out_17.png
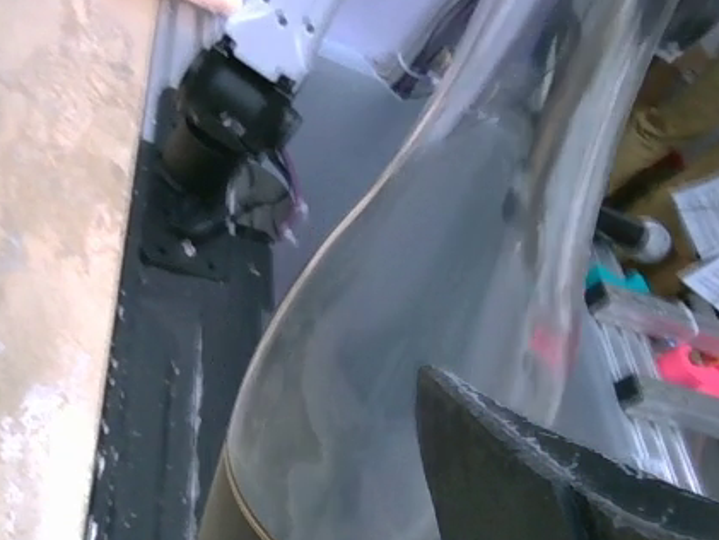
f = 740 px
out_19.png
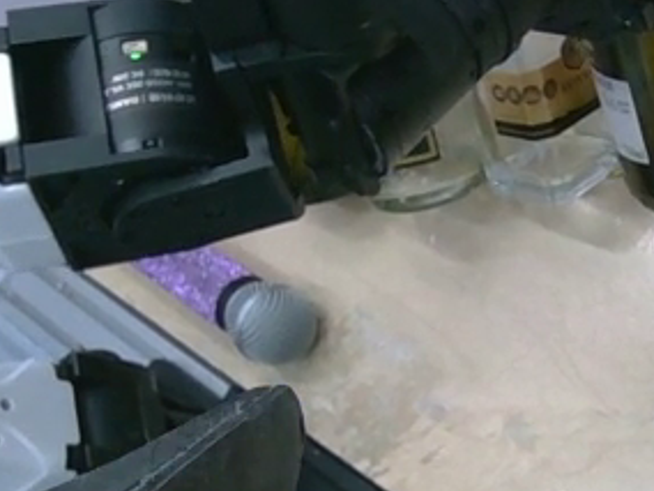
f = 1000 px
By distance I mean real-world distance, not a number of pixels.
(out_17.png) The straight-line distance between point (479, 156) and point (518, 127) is 0.4 in.
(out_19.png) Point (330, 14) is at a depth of 11.6 in.
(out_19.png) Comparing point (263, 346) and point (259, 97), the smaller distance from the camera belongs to point (259, 97).
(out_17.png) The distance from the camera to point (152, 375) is 19.2 in.
